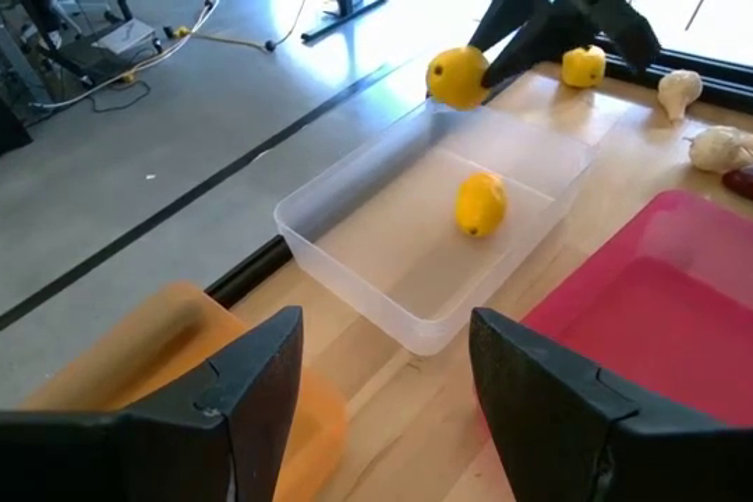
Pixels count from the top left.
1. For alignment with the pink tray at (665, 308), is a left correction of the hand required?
no
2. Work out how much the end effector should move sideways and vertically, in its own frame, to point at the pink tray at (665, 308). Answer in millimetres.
right 257 mm; down 112 mm
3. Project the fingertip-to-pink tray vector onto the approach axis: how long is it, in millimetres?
235 mm
